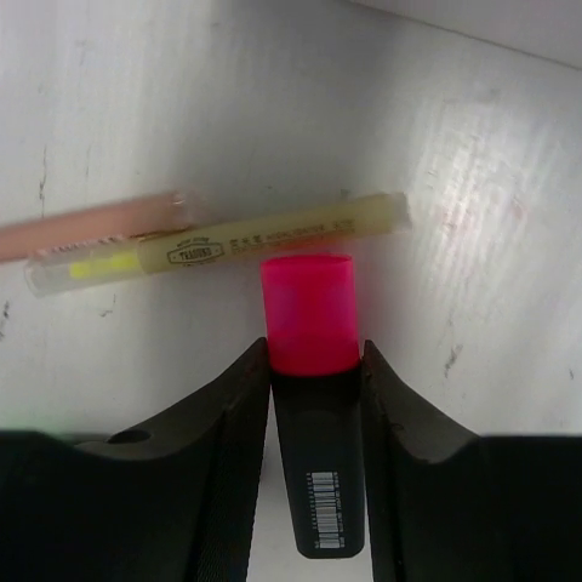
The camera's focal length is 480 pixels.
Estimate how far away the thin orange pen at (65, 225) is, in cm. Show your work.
Physical size ≈ 1.0 cm
Opposite edges: (63, 213), (70, 245)
Apparent size = √((70 − 63)² + (245 − 213)²) = 33 px
Distance from the camera = focal length × physical size / apparent size = 480 × 1.0 / 33 = 14.5 cm
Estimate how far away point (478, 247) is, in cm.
14.0
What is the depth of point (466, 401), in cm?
15.7
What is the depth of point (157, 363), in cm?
16.4
